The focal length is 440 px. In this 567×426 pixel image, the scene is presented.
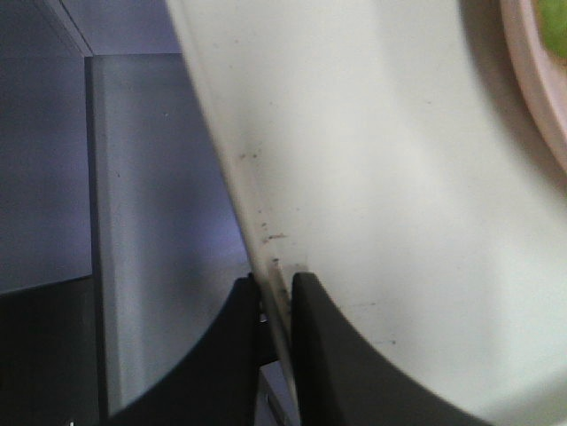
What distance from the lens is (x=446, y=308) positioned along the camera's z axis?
0.465ft

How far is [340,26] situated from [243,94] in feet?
0.125

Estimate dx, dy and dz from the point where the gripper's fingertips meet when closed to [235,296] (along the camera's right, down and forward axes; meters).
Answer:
(-0.008, -0.006, -0.020)

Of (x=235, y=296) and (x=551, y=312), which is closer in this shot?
(x=235, y=296)

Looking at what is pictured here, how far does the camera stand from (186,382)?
69mm

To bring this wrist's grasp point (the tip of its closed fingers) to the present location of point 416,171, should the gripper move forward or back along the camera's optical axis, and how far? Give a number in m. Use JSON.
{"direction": "forward", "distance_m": 0.023}

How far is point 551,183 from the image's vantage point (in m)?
0.150

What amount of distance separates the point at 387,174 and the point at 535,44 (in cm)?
5.6

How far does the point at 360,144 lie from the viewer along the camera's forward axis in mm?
140

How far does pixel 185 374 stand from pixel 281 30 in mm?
104

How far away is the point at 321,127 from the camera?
0.452ft

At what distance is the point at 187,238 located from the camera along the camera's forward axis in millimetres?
972

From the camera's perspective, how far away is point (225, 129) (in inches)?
5.22

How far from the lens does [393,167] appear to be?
0.466 ft

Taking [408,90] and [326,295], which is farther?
[408,90]

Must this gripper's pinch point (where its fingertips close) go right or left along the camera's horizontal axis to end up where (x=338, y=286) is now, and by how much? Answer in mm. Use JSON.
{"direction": "right", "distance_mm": 21}

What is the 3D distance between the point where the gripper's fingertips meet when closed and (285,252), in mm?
18

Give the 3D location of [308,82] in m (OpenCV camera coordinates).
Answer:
(0.012, -0.035, 0.138)

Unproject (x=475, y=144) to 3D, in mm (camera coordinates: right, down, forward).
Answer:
(69, -16, 148)

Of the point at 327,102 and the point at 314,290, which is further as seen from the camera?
the point at 327,102

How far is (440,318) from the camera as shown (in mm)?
141

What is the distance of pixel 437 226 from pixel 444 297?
2.3 cm

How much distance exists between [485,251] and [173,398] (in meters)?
0.119

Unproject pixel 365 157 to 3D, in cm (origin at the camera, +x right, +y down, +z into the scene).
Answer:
(3.0, -1.1, 14.0)
